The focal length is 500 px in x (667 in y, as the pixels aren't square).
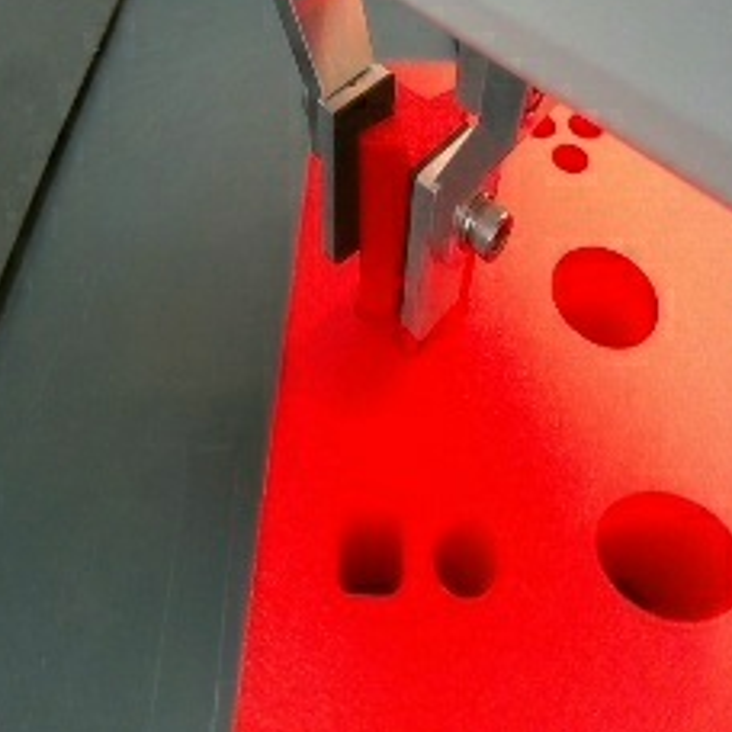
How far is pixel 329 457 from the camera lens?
0.149m

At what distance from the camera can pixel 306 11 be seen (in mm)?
120

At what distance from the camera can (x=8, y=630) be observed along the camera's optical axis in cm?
17.4

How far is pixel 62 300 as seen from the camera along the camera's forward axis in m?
0.245

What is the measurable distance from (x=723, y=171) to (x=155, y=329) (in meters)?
0.226

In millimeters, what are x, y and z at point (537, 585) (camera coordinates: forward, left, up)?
(131, -45, -43)

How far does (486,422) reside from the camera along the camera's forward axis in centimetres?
15.3

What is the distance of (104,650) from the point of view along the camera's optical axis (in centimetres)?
17.1

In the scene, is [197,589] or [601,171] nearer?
[197,589]

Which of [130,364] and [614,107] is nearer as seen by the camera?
[614,107]

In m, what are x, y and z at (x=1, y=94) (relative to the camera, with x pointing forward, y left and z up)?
(0.276, 0.204, 0.114)

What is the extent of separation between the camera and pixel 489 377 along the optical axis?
0.528ft

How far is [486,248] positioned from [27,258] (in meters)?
0.249

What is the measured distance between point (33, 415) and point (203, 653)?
115 mm

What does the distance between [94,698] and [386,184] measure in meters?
0.157

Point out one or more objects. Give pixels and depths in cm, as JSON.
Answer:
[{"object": "peg", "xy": [383, 200], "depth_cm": 13.9}, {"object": "block", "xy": [499, 630], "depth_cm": 12.6}]

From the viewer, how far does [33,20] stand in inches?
12.17

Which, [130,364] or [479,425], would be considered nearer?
[479,425]
